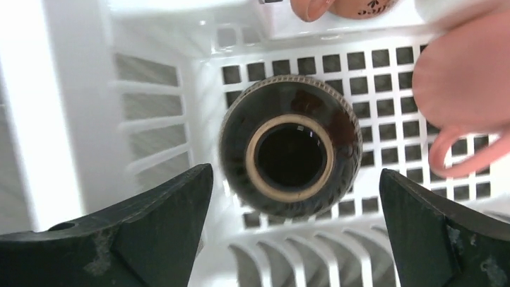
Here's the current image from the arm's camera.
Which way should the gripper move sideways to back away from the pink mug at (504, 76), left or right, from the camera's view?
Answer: left
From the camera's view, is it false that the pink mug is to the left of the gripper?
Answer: yes
